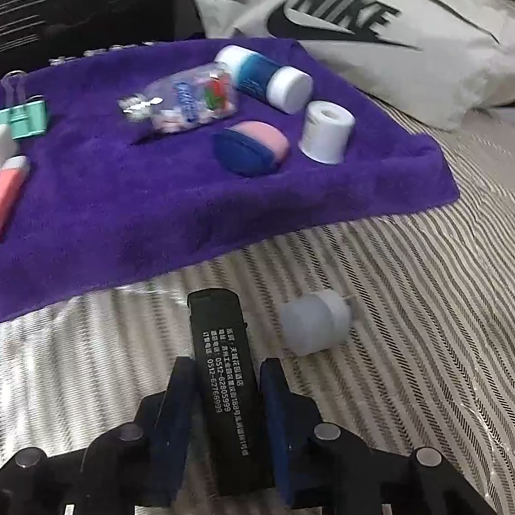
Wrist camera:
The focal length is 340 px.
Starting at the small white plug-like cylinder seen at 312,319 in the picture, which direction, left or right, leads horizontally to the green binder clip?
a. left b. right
a
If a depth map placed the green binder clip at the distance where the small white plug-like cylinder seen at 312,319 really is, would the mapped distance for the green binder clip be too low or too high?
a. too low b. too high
a
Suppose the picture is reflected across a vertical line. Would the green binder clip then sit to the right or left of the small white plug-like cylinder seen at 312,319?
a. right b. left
a
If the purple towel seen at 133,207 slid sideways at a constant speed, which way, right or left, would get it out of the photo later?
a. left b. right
b
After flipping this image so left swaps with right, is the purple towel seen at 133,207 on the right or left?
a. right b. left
a
